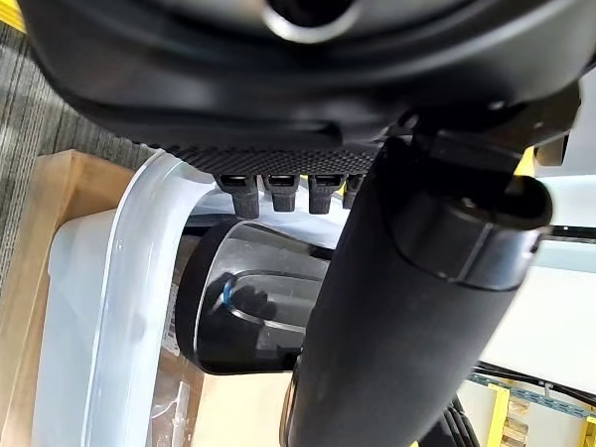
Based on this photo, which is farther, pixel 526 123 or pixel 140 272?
pixel 140 272

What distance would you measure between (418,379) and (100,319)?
18.0 cm

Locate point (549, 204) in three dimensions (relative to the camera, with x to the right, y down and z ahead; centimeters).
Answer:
(5.1, -0.4, 6.0)

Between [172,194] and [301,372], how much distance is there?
117 mm

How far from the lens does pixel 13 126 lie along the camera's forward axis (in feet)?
1.527

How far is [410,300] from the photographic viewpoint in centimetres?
6.8

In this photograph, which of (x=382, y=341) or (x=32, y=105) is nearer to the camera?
(x=382, y=341)

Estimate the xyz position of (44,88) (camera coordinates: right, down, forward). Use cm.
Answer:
(-39.8, -21.1, 48.8)

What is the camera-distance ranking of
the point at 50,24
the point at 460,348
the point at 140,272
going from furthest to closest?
the point at 140,272 → the point at 460,348 → the point at 50,24

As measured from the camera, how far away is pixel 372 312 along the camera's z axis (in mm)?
74

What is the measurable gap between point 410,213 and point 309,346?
58mm

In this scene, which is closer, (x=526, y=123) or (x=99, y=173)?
(x=526, y=123)

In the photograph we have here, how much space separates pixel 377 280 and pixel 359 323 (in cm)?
1.5

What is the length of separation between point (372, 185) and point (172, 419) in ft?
1.223

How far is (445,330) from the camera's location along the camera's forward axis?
70 millimetres

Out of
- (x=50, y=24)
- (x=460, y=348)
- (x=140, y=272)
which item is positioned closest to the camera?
(x=50, y=24)

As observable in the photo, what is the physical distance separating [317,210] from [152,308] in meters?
0.110

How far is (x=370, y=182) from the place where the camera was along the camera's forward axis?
0.229 ft

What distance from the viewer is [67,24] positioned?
0.149ft

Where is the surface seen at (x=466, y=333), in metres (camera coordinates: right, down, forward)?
(0.040, 0.026, 0.070)

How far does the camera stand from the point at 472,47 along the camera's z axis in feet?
0.142

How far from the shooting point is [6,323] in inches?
17.21

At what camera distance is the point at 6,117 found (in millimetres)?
459
